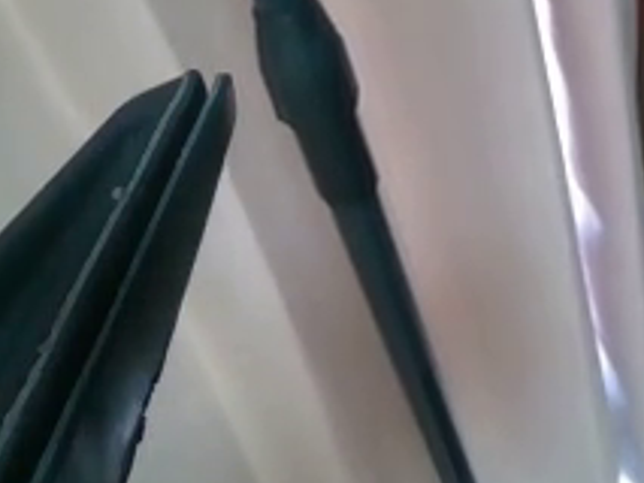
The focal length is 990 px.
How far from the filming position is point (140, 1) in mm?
518

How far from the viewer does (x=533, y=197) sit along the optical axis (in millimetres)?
673

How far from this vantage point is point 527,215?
2.255 ft

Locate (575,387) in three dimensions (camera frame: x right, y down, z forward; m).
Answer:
(0.213, 0.123, 0.829)

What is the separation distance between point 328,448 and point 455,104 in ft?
1.092

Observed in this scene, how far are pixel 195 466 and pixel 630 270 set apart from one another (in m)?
0.377

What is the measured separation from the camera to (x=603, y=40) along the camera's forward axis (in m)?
0.587

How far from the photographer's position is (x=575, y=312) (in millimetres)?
761

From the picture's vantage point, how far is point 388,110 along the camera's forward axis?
653 millimetres

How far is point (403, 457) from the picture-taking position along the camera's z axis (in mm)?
885

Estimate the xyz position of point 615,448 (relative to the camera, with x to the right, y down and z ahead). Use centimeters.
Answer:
(27.4, 19.3, 92.1)

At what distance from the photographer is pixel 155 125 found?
5.82 inches

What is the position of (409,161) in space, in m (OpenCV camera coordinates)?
(0.061, -0.056, 0.683)

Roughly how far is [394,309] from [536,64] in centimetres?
20.8

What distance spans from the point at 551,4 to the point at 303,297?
0.268 metres

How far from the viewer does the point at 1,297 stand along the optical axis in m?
0.122
